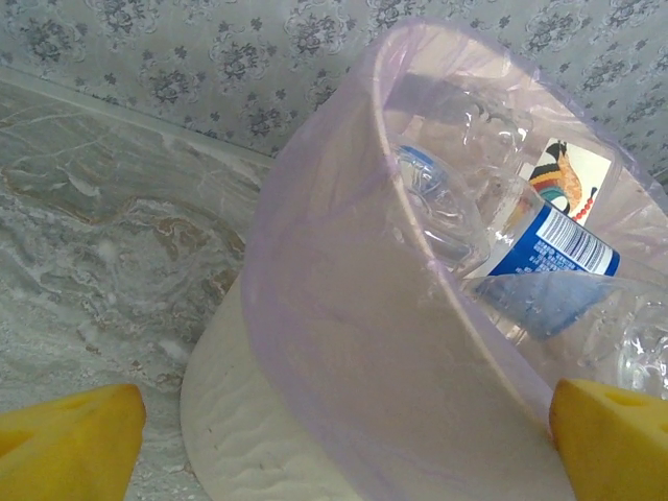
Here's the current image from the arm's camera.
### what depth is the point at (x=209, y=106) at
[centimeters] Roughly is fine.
In camera coordinates, the point at (x=209, y=106) has a depth of 49 cm.

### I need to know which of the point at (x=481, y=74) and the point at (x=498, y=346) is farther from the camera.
When the point at (x=481, y=74) and the point at (x=498, y=346) are compared by camera distance, the farther is the point at (x=481, y=74).

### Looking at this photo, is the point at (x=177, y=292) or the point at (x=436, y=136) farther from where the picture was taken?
Between the point at (x=177, y=292) and the point at (x=436, y=136), the one lying at greater depth is the point at (x=177, y=292).

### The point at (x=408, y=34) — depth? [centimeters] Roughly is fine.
Relative to the camera, the point at (x=408, y=34) sits at a depth of 19 cm.

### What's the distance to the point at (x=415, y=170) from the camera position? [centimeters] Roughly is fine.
The distance between the lens and the point at (x=415, y=170) is 20 cm.

